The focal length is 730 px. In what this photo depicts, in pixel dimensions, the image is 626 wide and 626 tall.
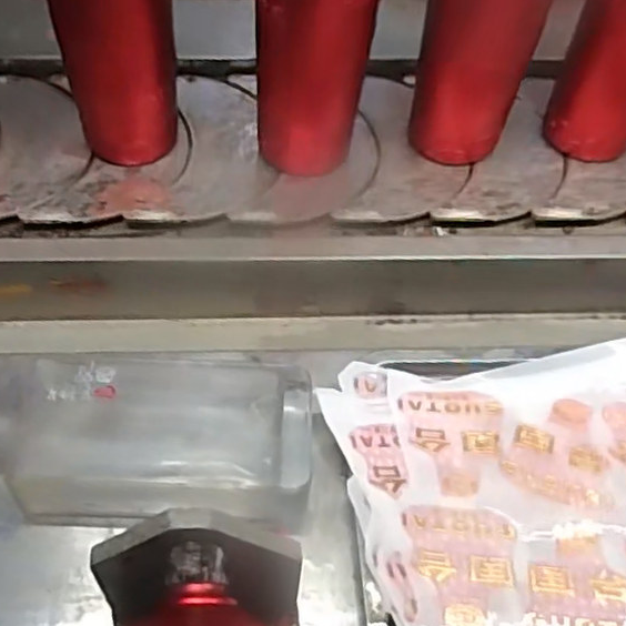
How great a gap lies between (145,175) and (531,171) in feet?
1.031

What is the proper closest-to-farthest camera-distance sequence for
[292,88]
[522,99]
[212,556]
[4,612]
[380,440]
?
[212,556], [4,612], [380,440], [292,88], [522,99]

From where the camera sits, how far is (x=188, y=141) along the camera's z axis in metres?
0.624

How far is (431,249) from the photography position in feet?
1.798

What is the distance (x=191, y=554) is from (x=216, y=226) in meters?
0.314

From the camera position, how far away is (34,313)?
57.3 centimetres

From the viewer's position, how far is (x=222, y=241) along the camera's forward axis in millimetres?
552

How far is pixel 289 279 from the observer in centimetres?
56.0

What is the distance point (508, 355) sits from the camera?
0.516 meters

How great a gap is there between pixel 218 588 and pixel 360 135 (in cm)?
44.2

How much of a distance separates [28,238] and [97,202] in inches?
2.31

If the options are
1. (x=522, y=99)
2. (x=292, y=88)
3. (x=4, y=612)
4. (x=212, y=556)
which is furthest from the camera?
(x=522, y=99)

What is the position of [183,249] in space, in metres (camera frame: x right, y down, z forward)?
(-0.097, -0.046, 0.545)

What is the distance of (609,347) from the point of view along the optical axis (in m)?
0.523

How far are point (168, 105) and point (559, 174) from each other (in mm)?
322

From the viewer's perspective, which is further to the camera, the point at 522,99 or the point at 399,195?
the point at 522,99

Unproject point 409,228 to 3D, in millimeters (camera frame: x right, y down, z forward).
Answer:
(73, -64, 577)

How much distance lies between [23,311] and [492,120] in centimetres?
40.0

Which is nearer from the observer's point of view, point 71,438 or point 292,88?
point 71,438

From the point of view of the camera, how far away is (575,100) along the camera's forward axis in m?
0.611

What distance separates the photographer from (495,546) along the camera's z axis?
1.432 feet

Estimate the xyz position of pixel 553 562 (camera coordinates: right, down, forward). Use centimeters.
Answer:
(14.3, 15.0, 43.3)

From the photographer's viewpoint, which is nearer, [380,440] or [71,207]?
[380,440]
